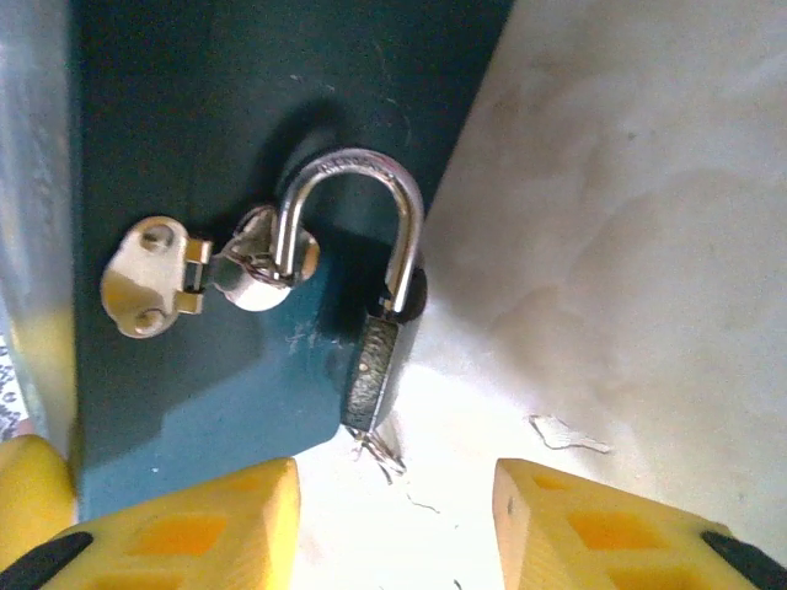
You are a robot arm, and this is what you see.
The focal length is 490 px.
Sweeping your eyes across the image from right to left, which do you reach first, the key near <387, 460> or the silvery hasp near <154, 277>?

the key

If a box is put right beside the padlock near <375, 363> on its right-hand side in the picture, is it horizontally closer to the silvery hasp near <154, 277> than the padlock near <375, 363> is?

no

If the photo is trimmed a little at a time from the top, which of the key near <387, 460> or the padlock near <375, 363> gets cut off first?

the padlock

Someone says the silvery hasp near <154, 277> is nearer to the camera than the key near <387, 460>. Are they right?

yes

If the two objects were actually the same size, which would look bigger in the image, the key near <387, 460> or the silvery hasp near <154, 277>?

the silvery hasp

